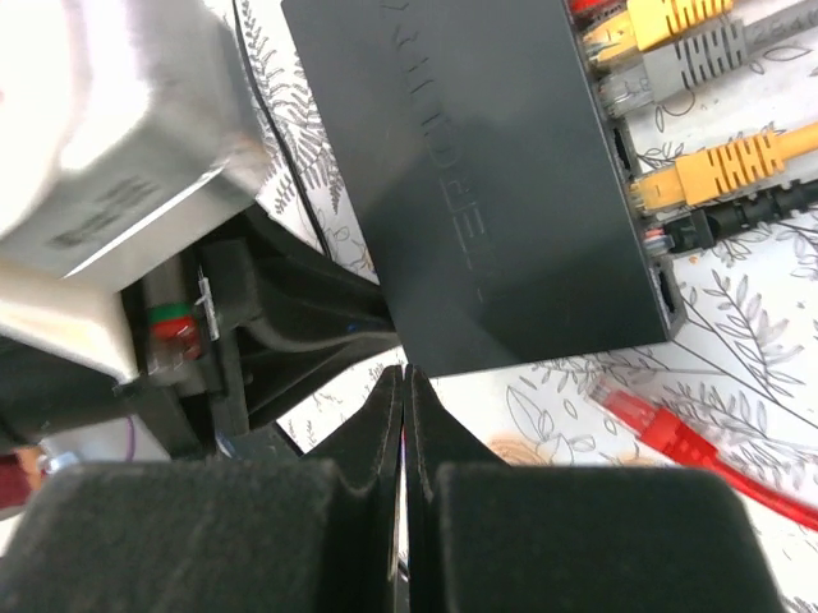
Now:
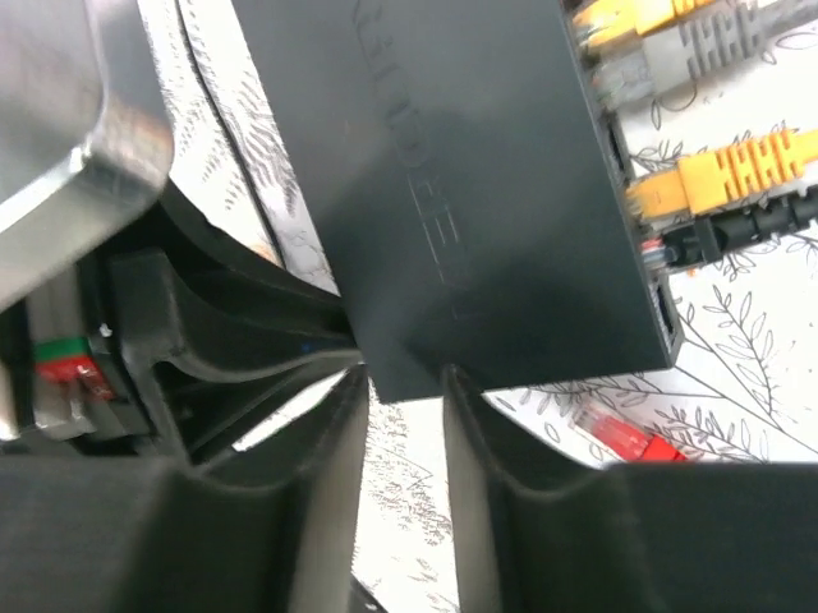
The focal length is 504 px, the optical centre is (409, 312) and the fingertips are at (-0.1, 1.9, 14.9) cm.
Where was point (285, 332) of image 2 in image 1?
[334, 313]
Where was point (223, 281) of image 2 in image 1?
[284, 269]
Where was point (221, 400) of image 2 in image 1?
[277, 370]
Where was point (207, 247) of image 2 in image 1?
[272, 238]
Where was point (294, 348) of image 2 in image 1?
[342, 327]
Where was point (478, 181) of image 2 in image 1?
[498, 180]
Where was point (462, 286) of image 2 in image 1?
[487, 272]
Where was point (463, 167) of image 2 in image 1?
[485, 168]
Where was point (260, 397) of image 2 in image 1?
[309, 370]
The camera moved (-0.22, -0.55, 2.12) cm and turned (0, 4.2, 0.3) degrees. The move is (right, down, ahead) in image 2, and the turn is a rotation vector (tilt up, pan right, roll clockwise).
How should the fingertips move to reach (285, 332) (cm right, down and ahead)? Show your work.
Match in image 1: (334, 313)
Lens distortion: small
With the camera's turn undone = (334, 313) rotated by (0, -4.2, -0.3) degrees = (296, 314)
Parallax in y = 314 - 332 = -18 px
Pixels from centre = 314 - 312 = 2 px
Depth = (focal length * move down - pixels from centre * move ahead) / parallax = (504 * (-0.55) - 2 * 2.12) / (-18) = (-277.2 - 4.24) / (-18) = -281.44 / (-18) = 15.6 cm
Right of the camera = (x - centre x) * depth / focal length = (285 - 409) * 15.6 / 504 = -3.8 cm
Down from the camera = (y - centre y) * depth / focal length = (332 - 312) * 15.6 / 504 = 0.6 cm
From the fingertips = (right, down, depth) - fingertips = (-3.8, 0.6, 15.6) - (-0.1, 1.9, 14.9) = (-3.7, -1.3, 0.7) cm
Between the fingers? maybe
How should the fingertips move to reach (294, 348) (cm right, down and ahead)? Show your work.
Match in image 1: (342, 327)
Lens distortion: small
With the camera's turn undone = (342, 327) rotated by (0, -4.2, -0.3) degrees = (304, 328)
Parallax in y = 328 - 348 = -20 px
Pixels from centre = 328 - 312 = 16 px
Depth = (focal length * move down - pixels from centre * move ahead) / parallax = (504 * (-0.55) - 16 * 2.12) / (-20) = (-277.2 - 33.92) / (-20) = -311.12 / (-20) = 15.6 cm
Right of the camera = (x - centre x) * depth / focal length = (294 - 409) * 15.6 / 504 = -3.6 cm
Down from the camera = (y - centre y) * depth / focal length = (348 - 312) * 15.6 / 504 = 1.1 cm
From the fingertips = (right, down, depth) - fingertips = (-3.6, 1.1, 15.6) - (-0.1, 1.9, 14.9) = (-3.5, -0.8, 0.7) cm
Between the fingers? maybe
